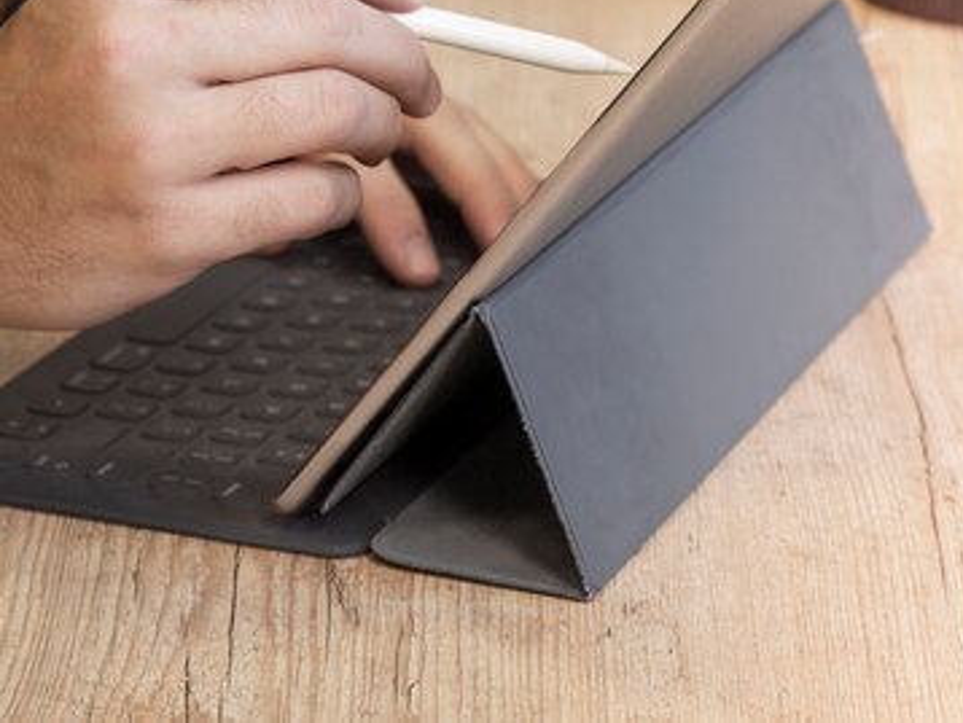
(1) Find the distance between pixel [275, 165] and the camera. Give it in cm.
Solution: Approximately 105.1 cm
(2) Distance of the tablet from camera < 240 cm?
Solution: Yes
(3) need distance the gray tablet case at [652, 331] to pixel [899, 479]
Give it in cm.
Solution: Approximately 8.4 cm
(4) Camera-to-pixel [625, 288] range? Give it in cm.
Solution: Approximately 104.3 cm
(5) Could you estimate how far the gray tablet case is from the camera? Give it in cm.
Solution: Approximately 104.8 cm
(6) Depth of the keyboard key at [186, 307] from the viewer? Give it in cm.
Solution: Approximately 114.7 cm
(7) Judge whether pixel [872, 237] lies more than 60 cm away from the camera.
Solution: Yes
